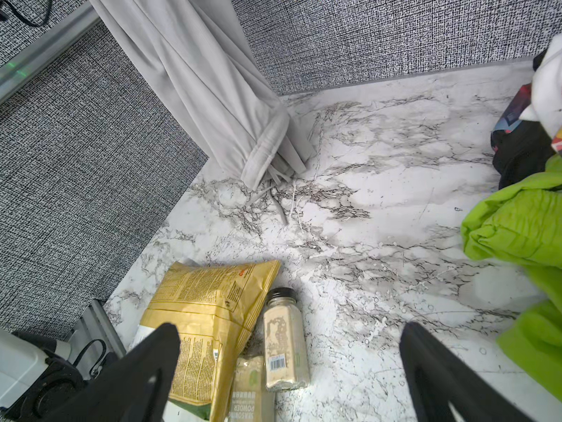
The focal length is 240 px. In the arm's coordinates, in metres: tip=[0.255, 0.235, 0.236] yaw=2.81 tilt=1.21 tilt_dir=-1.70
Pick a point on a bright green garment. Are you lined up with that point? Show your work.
Bright green garment: pixel (547, 233)
Spot straight below the gripper: (387, 383)
Gap right in the image: about 0.171 m
Gap up in the image: about 0.091 m
Image right, in the arm's axes = (cos(yaw), sin(yaw)) = (cos(2.81), sin(2.81)) = (-0.946, 0.326)
Image up, in the arm's axes = (-sin(yaw), cos(yaw)) = (-0.326, -0.946)
Move = gap right * image right + gap up * image up = 0.171 * (-0.946, 0.326) + 0.091 * (-0.326, -0.946) = (-0.191, -0.030) m
New position = tip + move = (0.255, 0.235) + (-0.191, -0.030) = (0.064, 0.205) m
Distance to move = sqrt((-0.191)^2 + (-0.030)^2) = 0.193 m
Lined up (within 0.02 m)? 0.193 >= 0.02, so no
